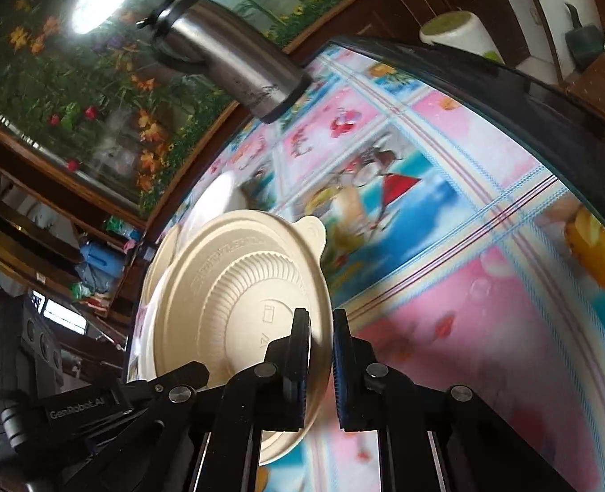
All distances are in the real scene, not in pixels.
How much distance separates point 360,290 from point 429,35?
104.3cm

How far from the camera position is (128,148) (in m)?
1.189

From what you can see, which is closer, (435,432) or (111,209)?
(435,432)

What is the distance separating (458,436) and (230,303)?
0.163 meters

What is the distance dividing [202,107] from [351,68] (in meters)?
1.090

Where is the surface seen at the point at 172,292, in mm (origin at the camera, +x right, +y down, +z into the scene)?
(-93, 33, 180)

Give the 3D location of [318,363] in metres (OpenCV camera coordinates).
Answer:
(0.006, 0.046, 0.100)

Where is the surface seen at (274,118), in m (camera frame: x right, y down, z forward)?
(-0.050, -0.220, 0.439)

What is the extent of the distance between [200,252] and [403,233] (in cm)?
13.1

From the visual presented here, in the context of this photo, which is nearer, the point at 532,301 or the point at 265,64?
the point at 532,301

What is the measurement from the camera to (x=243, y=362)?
169 mm

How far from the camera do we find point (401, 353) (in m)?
0.122

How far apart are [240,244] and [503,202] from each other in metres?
0.154

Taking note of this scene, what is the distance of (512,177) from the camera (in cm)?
11.4

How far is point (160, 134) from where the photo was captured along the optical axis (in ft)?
3.889

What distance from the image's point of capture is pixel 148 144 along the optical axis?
1.197m

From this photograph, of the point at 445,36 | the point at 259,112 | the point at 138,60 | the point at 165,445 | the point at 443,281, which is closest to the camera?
the point at 165,445

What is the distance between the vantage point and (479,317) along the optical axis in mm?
101

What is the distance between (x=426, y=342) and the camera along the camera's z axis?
0.115 m

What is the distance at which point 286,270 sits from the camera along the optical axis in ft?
0.519

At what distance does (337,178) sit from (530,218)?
160 mm

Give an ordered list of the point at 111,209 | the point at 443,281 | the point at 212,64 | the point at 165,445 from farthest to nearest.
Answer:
the point at 111,209 → the point at 212,64 → the point at 443,281 → the point at 165,445

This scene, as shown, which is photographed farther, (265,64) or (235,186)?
(265,64)
